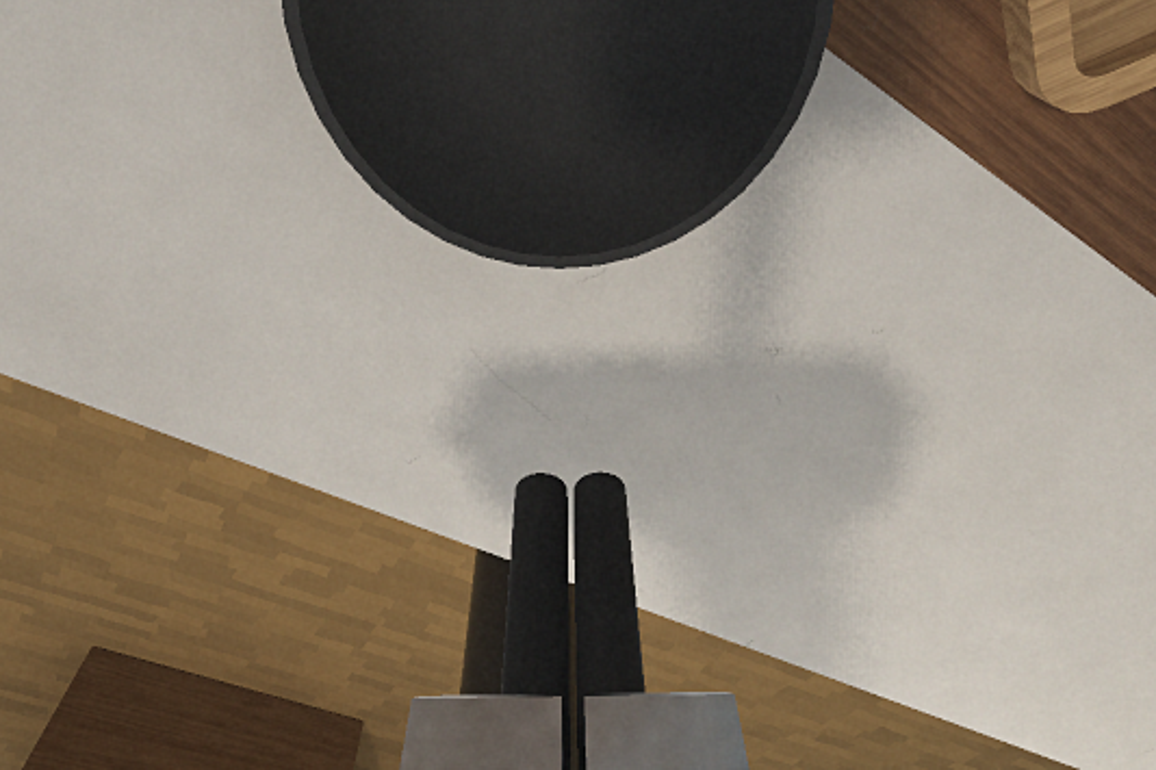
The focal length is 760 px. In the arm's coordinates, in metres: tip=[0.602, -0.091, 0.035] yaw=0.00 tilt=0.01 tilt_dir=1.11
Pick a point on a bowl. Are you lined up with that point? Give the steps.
Bowl: at (558, 107)
Where the gripper would land: (567, 311)
Offset right in the picture ≈ -0.001 m
Offset up in the picture ≈ 0.057 m
Picture right, in the arm's axes = (cos(yaw), sin(yaw)) = (cos(0.00), sin(0.00)) = (1.000, 0.000)
Picture up, in the arm's axes = (-sin(yaw), cos(yaw)) = (0.000, 1.000)
Move = offset right × picture right + offset up × picture up = -0.001 × (1.000, 0.000) + 0.057 × (0.000, 1.000) = (-0.001, 0.057) m
Goal = tip + move = (0.602, -0.091) + (-0.001, 0.057) = (0.601, -0.034) m
Distance to move = √((-0.001)² + 0.057²) = 0.057 m
Lined up (within 0.02 m)? 0.057 ≥ 0.02, so no
